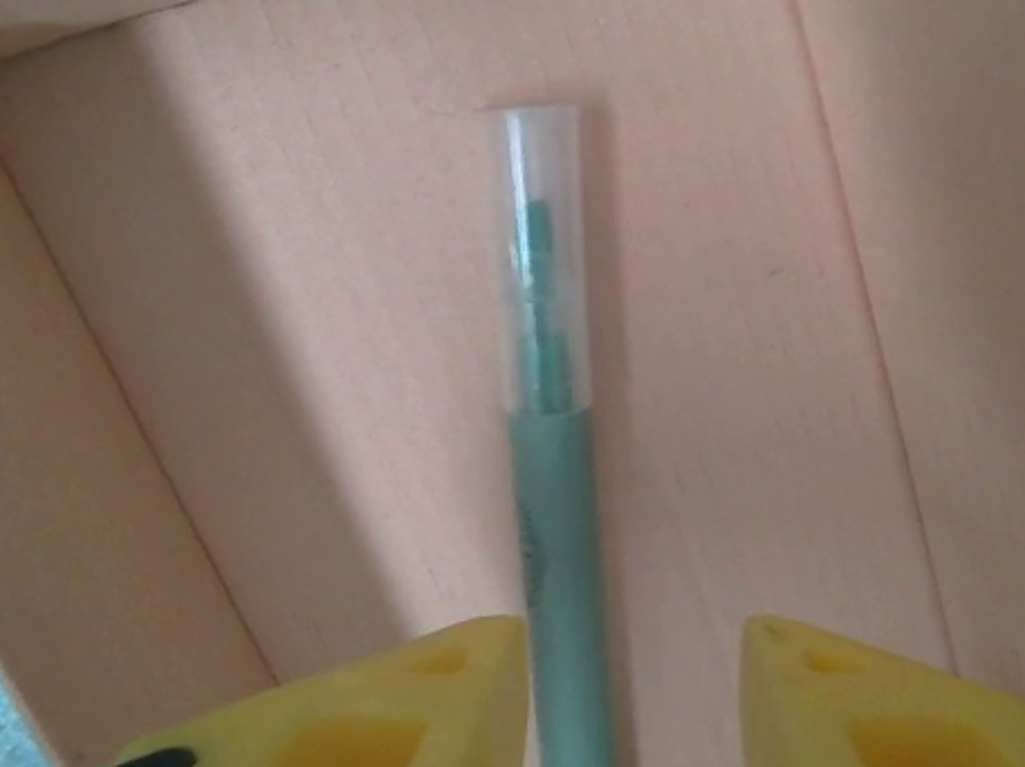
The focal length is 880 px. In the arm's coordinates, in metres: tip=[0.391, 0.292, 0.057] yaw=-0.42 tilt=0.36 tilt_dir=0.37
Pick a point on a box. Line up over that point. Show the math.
Box: at (956, 86)
Going straight down, the gripper lands at: (579, 533)
Offset right in the picture ≈ 0.039 m
Offset up in the picture ≈ 0.060 m
Picture right, in the arm's axes = (cos(yaw), sin(yaw)) = (cos(-0.42), sin(-0.42)) = (0.913, -0.408)
Picture up, in the arm's axes = (-sin(yaw), cos(yaw)) = (0.408, 0.913)
Move = offset right × picture right + offset up × picture up = 0.039 × (0.913, -0.408) + 0.060 × (0.408, 0.913) = (0.060, 0.039) m
Goal = tip + move = (0.391, 0.292) + (0.060, 0.039) = (0.451, 0.331) m
Length of the move = √(0.060² + 0.039²) = 0.072 m
Lined up before the move (within 0.02 m)? 0.072 ≥ 0.02, so no
